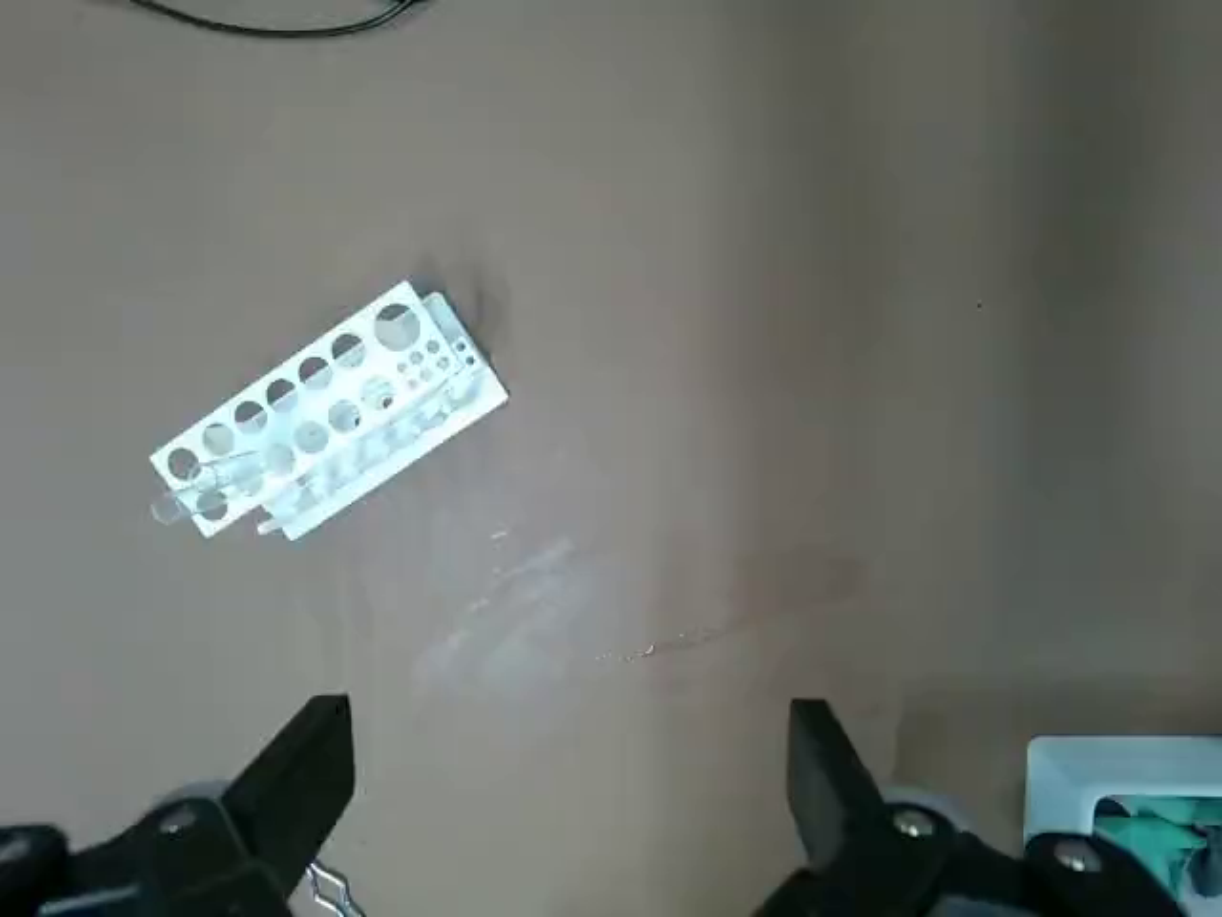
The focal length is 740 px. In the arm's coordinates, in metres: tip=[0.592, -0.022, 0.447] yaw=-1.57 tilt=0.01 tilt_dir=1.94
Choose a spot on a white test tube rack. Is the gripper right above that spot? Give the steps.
White test tube rack: pixel (327, 411)
Spot straight below the gripper: (618, 459)
Offset right in the picture ≈ -0.194 m
Offset up in the picture ≈ 0.045 m
Picture right, in the arm's axes = (cos(yaw), sin(yaw)) = (cos(-1.57), sin(-1.57)) = (0.001, -1.000)
Picture up, in the arm's axes = (-sin(yaw), cos(yaw)) = (1.000, 0.001)
Move = offset right · picture right + offset up · picture up = -0.194 · (0.001, -1.000) + 0.045 · (1.000, 0.001) = (0.045, 0.194) m
Target = tip + move = (0.592, -0.022) + (0.045, 0.194) = (0.637, 0.172) m
Length of the move = √(0.045² + 0.194²) = 0.199 m
Lined up (within 0.02 m)? 0.199 ≥ 0.02, so no
